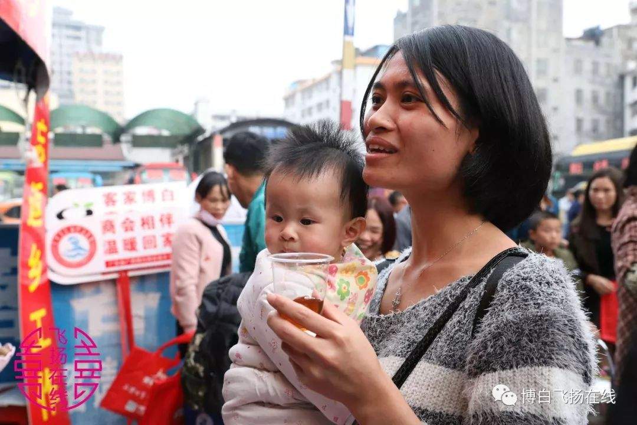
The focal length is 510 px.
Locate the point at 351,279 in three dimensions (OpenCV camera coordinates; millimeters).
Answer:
(89, 182, 1376)

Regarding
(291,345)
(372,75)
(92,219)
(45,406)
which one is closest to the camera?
(291,345)

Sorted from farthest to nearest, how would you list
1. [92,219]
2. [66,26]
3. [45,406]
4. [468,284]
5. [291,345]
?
[66,26] → [92,219] → [45,406] → [468,284] → [291,345]

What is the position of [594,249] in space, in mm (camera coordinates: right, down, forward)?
(2443, 326, 4469)

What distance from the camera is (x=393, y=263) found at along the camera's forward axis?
5.23ft

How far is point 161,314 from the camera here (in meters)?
4.08

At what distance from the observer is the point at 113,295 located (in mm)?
3883

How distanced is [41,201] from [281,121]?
541 inches

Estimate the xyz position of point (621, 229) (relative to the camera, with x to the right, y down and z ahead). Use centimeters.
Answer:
(194, 11, 322)

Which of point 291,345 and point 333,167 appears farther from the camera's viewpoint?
point 333,167

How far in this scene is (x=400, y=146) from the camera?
118 cm

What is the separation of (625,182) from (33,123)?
3.75m

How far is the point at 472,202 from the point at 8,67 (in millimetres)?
3653

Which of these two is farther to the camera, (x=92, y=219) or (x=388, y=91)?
(x=92, y=219)

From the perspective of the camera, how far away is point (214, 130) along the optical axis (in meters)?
18.6

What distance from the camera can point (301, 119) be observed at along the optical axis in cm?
5538

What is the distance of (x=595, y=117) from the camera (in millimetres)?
41312

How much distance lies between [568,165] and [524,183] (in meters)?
18.6

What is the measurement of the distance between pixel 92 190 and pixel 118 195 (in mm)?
196

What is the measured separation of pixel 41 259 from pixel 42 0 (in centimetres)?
161

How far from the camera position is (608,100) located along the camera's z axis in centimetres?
4175

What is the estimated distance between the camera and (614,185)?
4.74 meters

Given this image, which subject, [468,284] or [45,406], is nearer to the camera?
[468,284]
